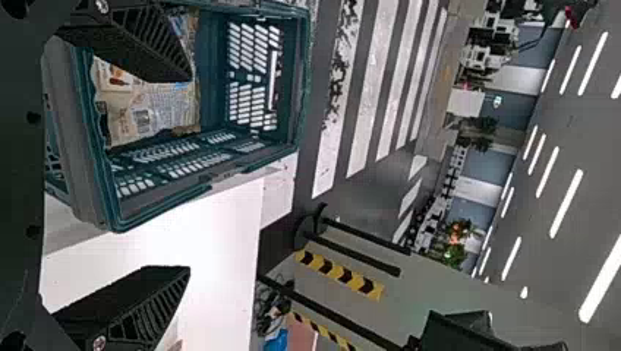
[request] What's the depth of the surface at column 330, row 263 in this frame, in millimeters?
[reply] around 2721 millimeters
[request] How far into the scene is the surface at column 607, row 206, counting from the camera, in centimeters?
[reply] around 382.2 centimeters
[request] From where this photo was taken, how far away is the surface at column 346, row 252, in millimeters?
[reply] around 2556 millimeters
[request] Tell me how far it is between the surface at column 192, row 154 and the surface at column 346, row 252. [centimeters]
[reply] around 227.0 centimeters
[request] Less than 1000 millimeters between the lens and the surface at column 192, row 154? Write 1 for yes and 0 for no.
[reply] 1
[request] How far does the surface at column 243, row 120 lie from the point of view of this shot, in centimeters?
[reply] around 53.2 centimeters
